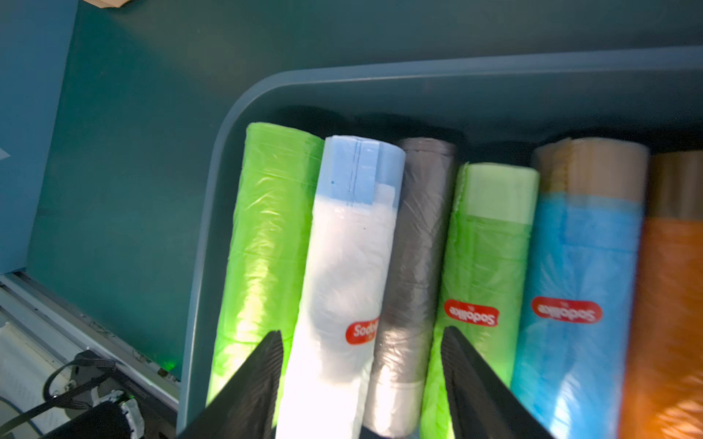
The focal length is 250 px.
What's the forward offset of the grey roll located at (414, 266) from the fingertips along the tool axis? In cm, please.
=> 4.8
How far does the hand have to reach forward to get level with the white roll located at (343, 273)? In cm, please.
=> 2.7
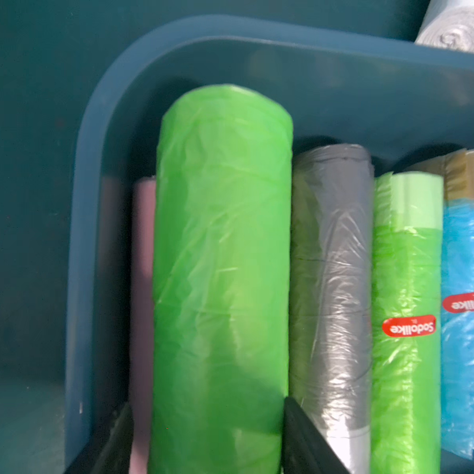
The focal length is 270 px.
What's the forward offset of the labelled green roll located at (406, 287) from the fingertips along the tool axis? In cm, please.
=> 4.7
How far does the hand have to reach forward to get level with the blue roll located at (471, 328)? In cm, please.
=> 4.4
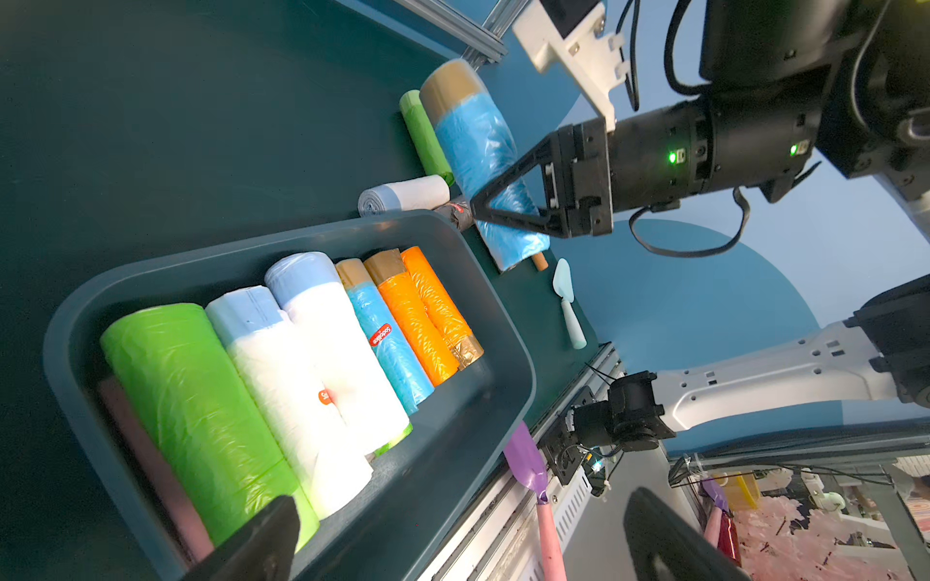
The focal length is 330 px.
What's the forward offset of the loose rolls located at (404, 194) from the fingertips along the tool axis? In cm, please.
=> 35.7
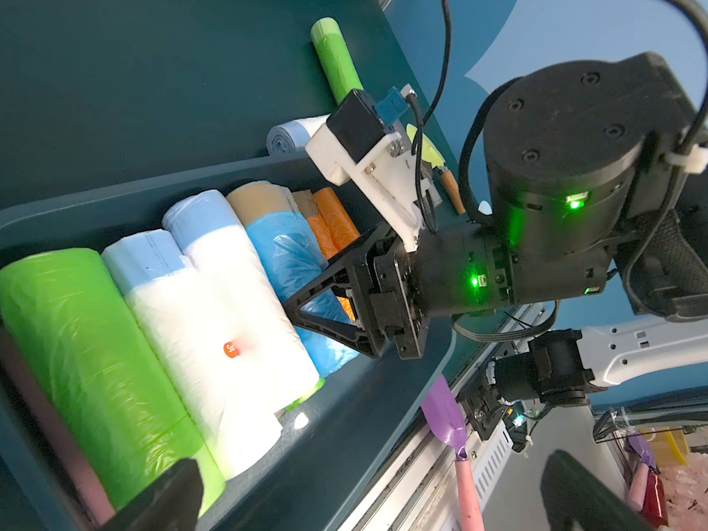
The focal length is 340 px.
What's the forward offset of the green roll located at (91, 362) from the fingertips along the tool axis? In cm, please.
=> 6.2
